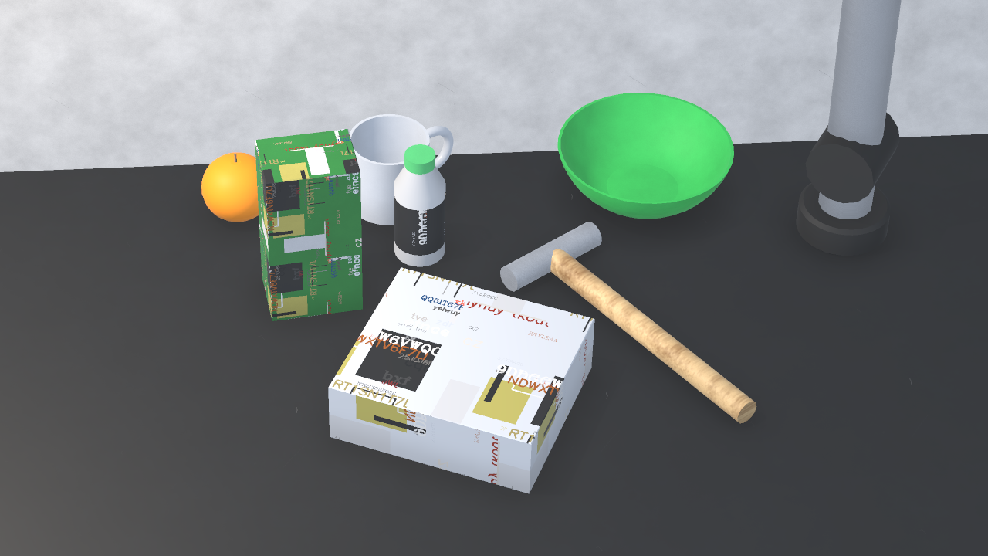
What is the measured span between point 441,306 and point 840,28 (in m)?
0.461

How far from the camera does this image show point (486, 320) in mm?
2320

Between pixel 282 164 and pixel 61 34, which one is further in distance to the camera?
pixel 61 34

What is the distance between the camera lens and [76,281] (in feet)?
8.019

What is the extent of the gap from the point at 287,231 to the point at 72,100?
2.279 ft

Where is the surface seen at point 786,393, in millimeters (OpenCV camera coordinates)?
(276, 109, 2351)

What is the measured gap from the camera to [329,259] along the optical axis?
7.778 feet

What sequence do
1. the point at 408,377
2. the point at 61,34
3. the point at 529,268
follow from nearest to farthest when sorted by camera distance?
the point at 408,377 → the point at 529,268 → the point at 61,34

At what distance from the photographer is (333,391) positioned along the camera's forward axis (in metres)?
2.251

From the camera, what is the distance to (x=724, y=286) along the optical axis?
2461 mm

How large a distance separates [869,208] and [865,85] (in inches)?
6.52

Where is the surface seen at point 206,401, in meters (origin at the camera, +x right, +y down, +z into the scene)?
(-0.268, 0.115, 2.325)

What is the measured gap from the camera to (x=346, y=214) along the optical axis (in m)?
2.338

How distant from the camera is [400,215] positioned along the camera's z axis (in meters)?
2.437

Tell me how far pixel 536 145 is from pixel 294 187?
0.785 m

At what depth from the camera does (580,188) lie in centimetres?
250.4

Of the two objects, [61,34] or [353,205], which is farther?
[61,34]

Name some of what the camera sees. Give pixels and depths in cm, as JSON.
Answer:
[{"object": "bottle", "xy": [419, 208], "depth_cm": 242.2}]
